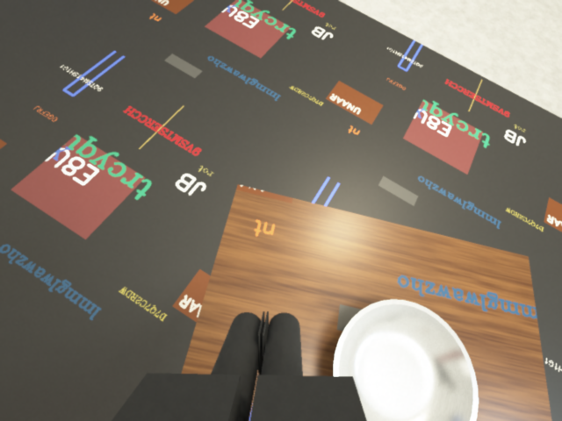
Estimate how far the bowl at [407, 365] lies from point [470, 202] in the physical scene. A rough figure will do.

16 cm.

Along the viewing direction, how far away is point [433, 294]? A rough figure will do.

24 cm.

depth from camera for the bowl at [407, 365]
A rough figure will do.

22 cm.

Which is at a greater distance from the camera, point [528, 216] or point [504, 17]?

Point [504, 17].

